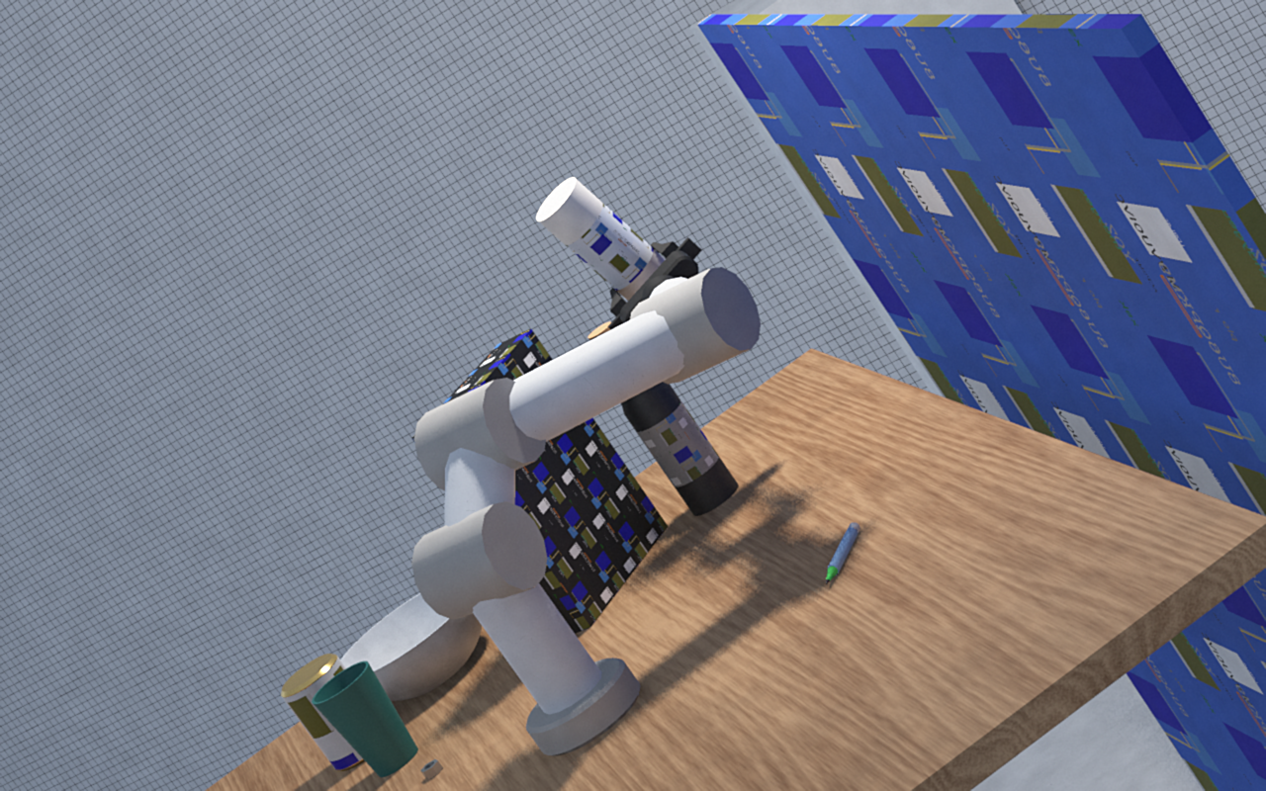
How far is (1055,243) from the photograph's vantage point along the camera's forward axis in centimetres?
297.6

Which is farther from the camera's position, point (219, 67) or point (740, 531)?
point (219, 67)

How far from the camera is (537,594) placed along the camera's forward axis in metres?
3.033

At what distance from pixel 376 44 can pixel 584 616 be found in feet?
8.726

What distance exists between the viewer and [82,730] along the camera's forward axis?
6842 mm

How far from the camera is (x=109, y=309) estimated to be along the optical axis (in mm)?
6301

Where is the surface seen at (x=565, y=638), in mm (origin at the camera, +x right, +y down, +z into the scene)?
(-65, 233, 3042)

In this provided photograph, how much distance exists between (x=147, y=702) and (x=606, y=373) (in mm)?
3854

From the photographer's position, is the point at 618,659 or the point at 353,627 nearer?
the point at 618,659

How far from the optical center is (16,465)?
656.3cm

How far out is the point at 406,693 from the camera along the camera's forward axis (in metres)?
3.478

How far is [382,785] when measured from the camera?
3.307 meters

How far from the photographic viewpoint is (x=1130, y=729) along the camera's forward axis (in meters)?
4.557

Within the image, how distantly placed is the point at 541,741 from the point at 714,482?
503mm

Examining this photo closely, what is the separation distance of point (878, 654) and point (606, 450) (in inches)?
29.80

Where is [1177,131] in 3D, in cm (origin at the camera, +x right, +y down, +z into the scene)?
(42.3, -20.5, 246.5)

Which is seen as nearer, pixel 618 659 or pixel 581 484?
pixel 618 659

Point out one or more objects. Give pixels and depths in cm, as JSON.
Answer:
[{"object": "nut", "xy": [431, 769], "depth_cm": 322.5}, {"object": "bottle", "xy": [598, 237], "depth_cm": 334.1}]
